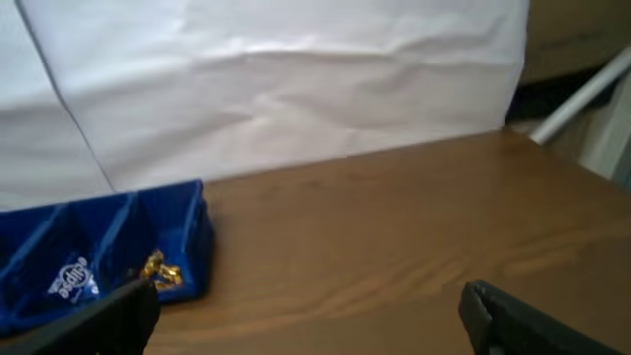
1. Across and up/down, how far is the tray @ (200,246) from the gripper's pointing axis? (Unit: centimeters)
15.0 left, 19.6 down
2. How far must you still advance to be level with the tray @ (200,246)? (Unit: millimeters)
248
